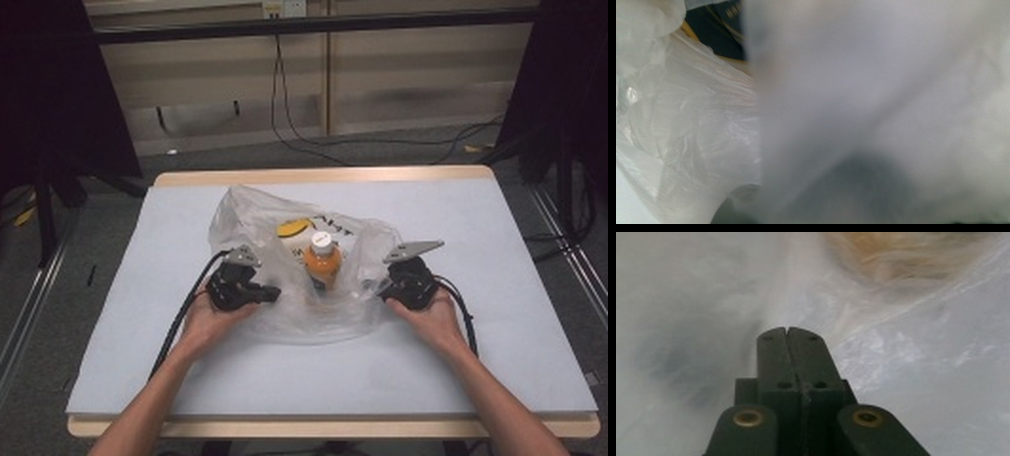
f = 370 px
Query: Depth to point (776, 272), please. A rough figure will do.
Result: roughly 6 inches
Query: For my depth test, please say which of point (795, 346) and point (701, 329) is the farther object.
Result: point (701, 329)
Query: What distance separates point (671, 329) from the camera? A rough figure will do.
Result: roughly 5 inches
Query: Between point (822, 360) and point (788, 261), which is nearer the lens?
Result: point (822, 360)
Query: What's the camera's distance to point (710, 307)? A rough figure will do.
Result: roughly 5 inches
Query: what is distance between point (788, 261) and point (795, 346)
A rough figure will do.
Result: roughly 2 inches
